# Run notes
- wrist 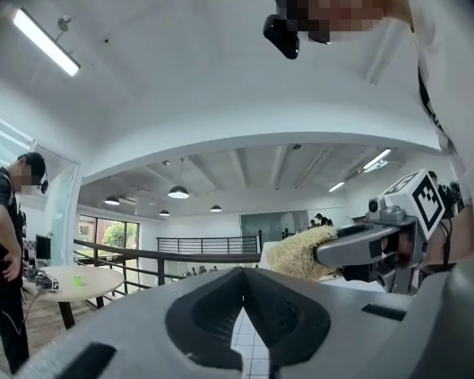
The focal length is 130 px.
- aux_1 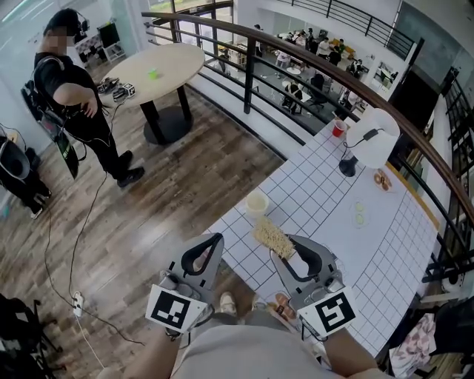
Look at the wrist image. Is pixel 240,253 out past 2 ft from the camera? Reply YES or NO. YES
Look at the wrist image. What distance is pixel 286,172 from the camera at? Maybe 18.0 ft.
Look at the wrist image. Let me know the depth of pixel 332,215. Pixel 332,215 sits about 21.3 ft away.
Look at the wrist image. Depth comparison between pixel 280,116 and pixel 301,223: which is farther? Pixel 301,223 is the more distant one.
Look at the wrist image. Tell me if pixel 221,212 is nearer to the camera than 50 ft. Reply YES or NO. YES
